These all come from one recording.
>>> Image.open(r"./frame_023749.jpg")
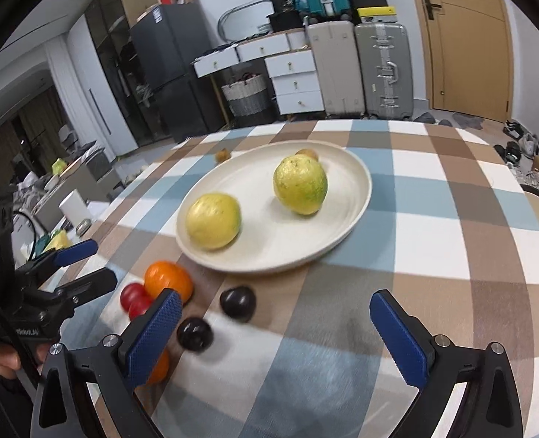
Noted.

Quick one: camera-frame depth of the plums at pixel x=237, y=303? Somewhere near 141 millimetres.
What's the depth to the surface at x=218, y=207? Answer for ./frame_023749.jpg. Estimated at 184 millimetres.
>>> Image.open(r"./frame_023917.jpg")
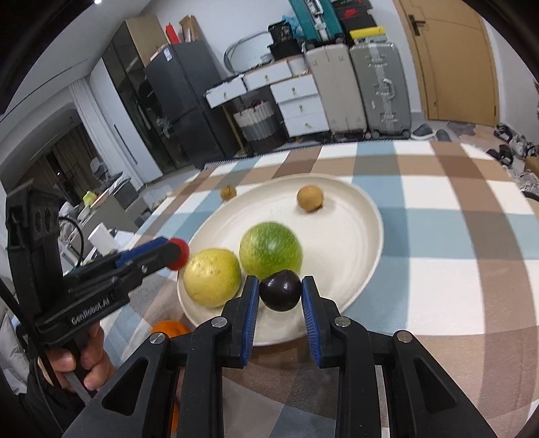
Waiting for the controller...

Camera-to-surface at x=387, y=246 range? Close to 161 millimetres.
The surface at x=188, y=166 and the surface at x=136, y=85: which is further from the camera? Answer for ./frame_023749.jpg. That's the surface at x=136, y=85.
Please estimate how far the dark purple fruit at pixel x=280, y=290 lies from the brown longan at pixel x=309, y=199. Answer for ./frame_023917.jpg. ~119 millimetres
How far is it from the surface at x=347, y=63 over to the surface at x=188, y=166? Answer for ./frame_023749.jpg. Straight line: 1366 millimetres.
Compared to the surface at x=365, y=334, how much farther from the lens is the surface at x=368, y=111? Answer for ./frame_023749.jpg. Something like 1223 millimetres.
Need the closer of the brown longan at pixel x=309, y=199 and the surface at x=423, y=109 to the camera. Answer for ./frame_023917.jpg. The brown longan at pixel x=309, y=199 is closest.
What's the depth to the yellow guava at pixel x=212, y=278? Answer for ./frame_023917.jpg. About 147 millimetres.
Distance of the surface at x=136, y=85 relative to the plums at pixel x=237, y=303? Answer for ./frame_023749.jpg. Roughly 2684 millimetres in a straight line.
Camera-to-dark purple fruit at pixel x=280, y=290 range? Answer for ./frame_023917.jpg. Its depth is about 113 millimetres.
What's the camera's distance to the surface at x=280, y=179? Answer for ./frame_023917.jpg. 249 millimetres, roughly.
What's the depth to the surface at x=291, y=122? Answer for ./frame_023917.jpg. About 1494 millimetres.
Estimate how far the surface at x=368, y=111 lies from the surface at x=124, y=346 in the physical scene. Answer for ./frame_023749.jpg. It's about 1677 millimetres.
